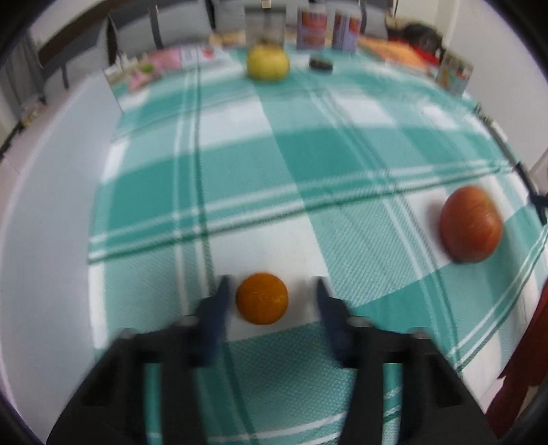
> What does the small orange at column 261, row 295 measure across? No need to be exact. Answer in a sentence.
From the image, the width of the small orange at column 261, row 295 is estimated at 3 centimeters.
> Quick one: the small orange at column 261, row 295 or the bruised yellow apple, which is farther out from the camera? Answer in a sentence.
Of the bruised yellow apple and the small orange at column 261, row 295, the one with the larger depth is the bruised yellow apple.
